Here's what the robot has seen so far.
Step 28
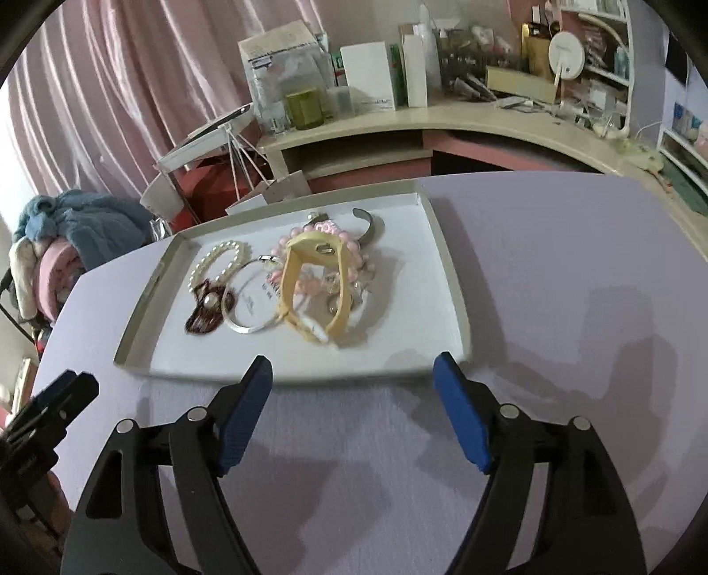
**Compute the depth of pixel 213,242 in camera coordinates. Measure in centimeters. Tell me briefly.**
Maybe 30 centimetres.

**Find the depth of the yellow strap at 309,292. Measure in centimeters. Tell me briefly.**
Approximately 21 centimetres.

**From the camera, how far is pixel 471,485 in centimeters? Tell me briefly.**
About 11 centimetres from the camera.

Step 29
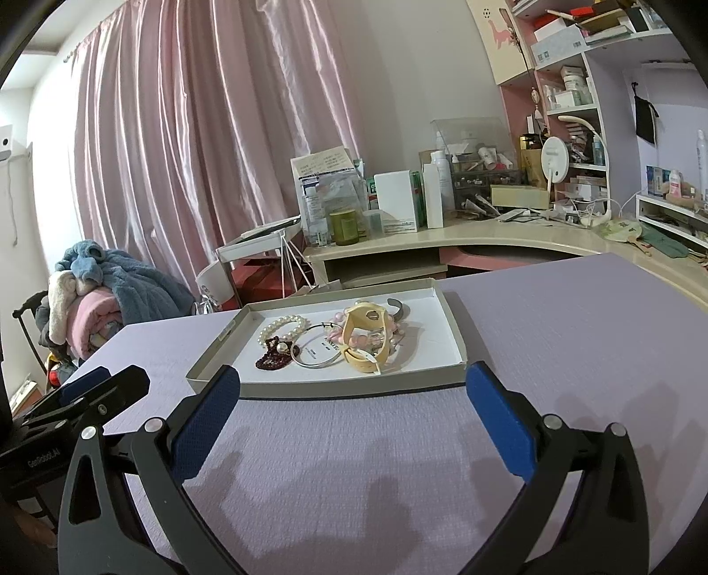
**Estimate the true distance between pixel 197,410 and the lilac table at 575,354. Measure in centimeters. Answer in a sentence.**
It's about 31 centimetres.

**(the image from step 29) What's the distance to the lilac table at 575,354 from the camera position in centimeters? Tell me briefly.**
Estimated at 20 centimetres.

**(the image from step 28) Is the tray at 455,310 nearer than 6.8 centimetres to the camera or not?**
no

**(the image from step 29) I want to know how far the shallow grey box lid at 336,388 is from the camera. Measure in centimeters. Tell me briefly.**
Around 23 centimetres.

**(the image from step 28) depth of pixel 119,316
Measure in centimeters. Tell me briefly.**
26 centimetres from the camera.

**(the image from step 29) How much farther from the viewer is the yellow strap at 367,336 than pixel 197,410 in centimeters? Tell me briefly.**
Something like 23 centimetres.

